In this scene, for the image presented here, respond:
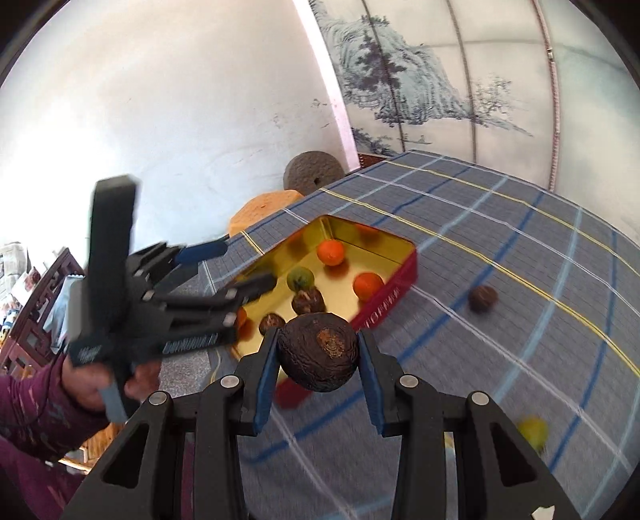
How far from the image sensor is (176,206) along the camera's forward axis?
142.3 centimetres

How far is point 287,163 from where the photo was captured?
1.642 metres

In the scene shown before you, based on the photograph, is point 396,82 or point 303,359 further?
point 396,82

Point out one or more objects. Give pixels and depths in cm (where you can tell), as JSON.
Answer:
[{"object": "dark brown wrinkled fruit", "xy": [318, 352], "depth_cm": 9.9}, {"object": "yellow-green fruit", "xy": [532, 431]}]

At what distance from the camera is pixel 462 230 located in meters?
0.344

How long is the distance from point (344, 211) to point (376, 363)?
423mm

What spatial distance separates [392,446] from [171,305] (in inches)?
8.24

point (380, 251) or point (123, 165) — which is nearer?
point (380, 251)

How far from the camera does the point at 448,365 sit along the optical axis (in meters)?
0.208

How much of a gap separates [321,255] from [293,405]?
20.7cm

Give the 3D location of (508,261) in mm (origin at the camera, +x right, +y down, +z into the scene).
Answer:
(268, -15, 271)

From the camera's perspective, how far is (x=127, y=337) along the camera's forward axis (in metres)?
0.106

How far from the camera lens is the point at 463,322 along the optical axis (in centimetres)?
23.5

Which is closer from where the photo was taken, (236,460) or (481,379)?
(236,460)

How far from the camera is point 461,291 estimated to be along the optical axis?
0.265 metres

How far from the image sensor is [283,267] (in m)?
0.379

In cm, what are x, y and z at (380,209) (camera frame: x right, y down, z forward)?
(11.7, -11.9, 44.9)

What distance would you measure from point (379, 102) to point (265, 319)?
149.8 cm
